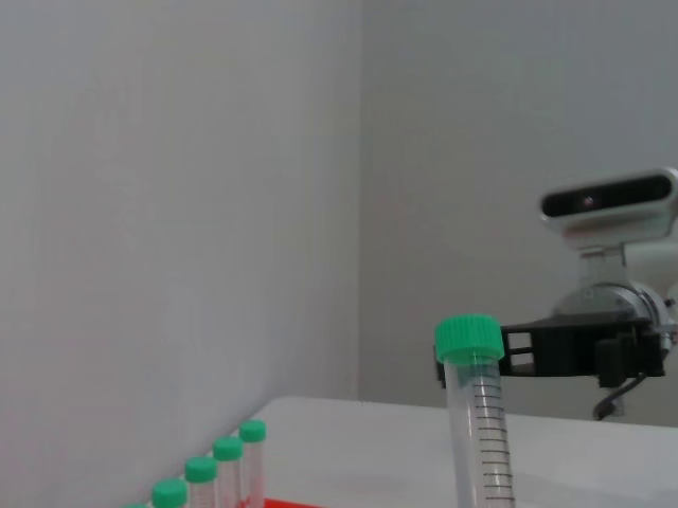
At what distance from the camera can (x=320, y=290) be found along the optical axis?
1.093 meters

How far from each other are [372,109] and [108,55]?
0.753m

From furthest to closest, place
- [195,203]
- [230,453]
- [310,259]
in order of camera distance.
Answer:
[310,259], [195,203], [230,453]

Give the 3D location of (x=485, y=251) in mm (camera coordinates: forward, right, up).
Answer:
(1229, 292, 10)

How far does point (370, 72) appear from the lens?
1.274m

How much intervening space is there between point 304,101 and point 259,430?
0.607 metres

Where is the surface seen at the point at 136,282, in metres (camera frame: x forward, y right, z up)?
(0.626, -0.189, -0.025)

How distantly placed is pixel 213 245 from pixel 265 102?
0.782ft

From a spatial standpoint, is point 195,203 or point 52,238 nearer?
point 52,238

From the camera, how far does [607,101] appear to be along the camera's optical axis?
116.1cm

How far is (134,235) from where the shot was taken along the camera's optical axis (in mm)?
621

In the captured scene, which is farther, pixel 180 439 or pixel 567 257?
pixel 567 257

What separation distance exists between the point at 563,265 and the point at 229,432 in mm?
702

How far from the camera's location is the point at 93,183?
568 mm

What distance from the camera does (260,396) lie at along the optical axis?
0.885 metres

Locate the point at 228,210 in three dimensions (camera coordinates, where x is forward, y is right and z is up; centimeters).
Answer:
(79.2, -12.7, 5.7)

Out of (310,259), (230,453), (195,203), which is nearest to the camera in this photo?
(230,453)

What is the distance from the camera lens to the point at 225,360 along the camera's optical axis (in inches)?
31.11

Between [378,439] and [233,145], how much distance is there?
0.403 meters

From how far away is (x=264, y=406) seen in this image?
895 mm

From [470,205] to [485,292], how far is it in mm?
168

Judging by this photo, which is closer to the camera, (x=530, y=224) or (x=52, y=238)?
(x=52, y=238)

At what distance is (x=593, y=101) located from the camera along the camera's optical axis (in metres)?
1.168
